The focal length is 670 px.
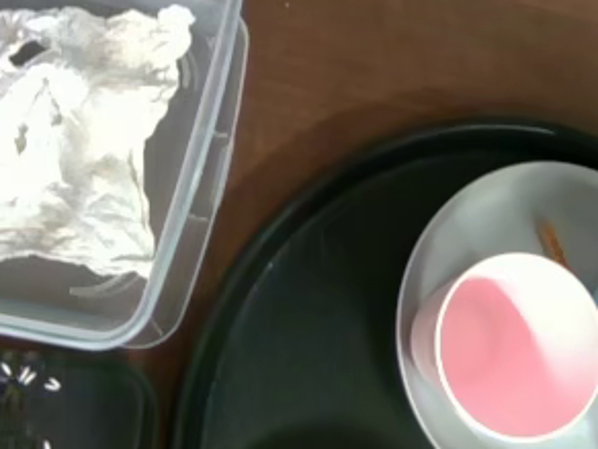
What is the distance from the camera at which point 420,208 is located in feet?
1.22

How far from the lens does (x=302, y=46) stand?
0.38 metres

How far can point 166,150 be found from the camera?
35.7 cm

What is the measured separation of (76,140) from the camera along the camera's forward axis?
317 millimetres

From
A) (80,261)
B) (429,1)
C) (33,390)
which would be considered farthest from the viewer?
(429,1)

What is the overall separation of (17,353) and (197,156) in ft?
0.42

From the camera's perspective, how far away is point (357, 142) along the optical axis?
0.38m

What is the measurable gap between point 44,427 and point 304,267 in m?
0.14

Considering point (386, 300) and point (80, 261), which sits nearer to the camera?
point (80, 261)

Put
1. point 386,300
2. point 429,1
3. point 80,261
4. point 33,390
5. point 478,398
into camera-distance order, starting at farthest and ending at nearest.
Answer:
point 429,1, point 386,300, point 33,390, point 80,261, point 478,398

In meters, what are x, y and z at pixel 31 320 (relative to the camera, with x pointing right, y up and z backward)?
(-0.122, -0.044, -0.322)

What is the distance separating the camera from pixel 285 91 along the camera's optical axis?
1.240 feet

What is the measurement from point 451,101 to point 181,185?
6.59 inches

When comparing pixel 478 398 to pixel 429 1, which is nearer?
pixel 478 398

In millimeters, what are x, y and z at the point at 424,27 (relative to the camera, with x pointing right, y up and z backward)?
(78, 121, -396)

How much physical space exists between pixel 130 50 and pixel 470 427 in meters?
0.27

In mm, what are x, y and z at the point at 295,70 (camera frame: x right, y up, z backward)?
(-1, 89, -381)

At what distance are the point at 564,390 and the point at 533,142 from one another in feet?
0.50

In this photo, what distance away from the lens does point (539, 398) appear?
0.922 ft

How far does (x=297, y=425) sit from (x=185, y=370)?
6.4cm

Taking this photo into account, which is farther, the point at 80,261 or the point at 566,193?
the point at 566,193

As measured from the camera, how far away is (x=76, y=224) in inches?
12.04

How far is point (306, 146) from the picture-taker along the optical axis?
374mm
